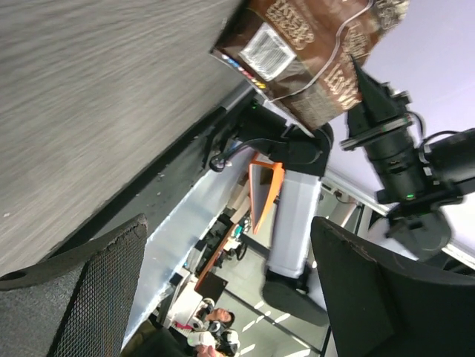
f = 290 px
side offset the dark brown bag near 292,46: 52 mm right.
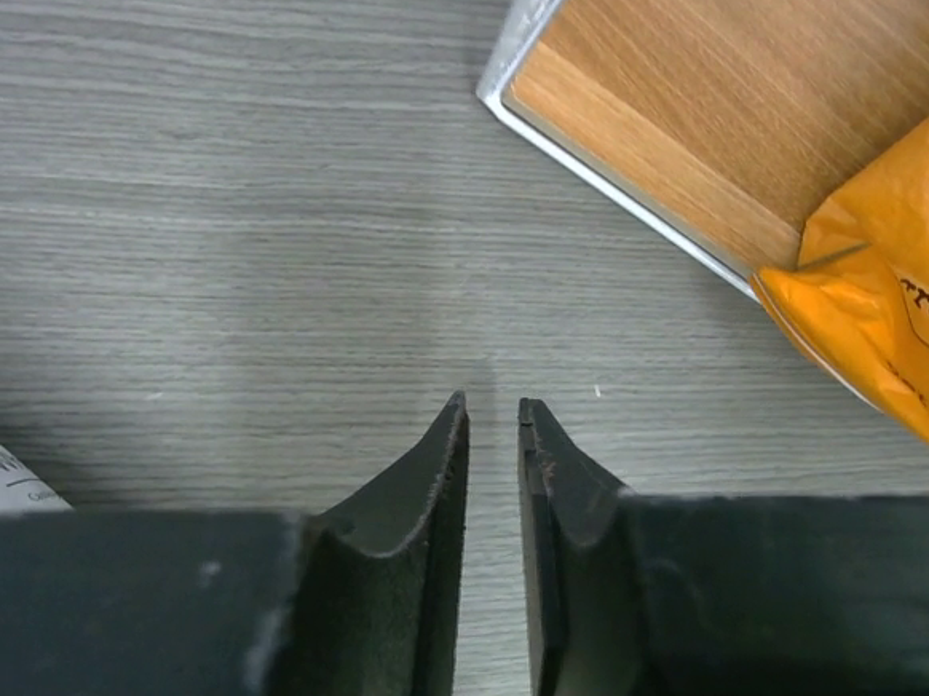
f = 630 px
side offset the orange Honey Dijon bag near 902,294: 114 mm right.
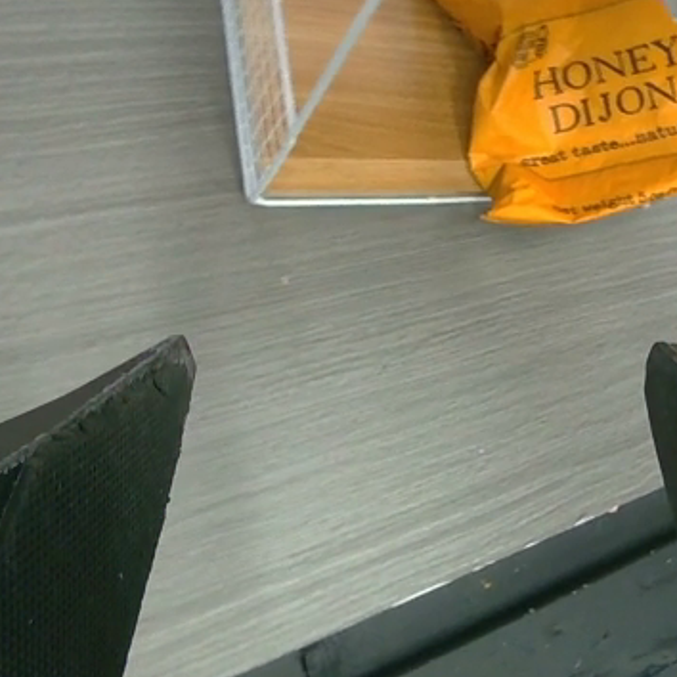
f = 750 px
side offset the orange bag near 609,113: 104 mm right.
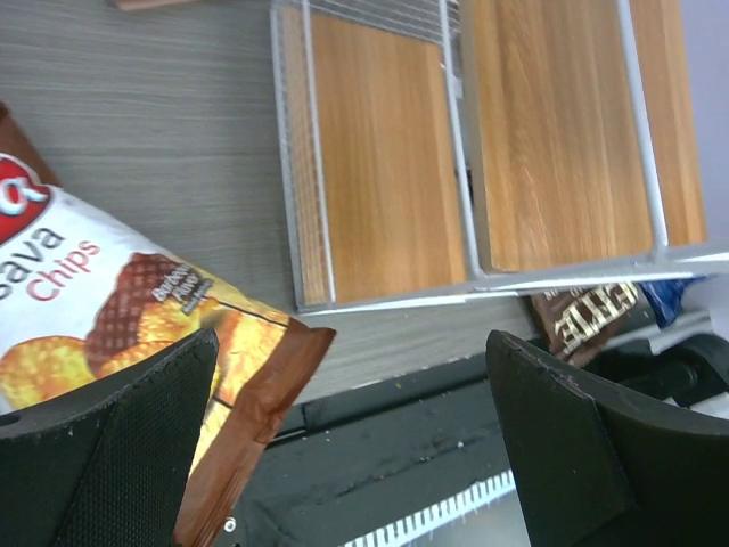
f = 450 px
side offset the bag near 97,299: 148 mm left.
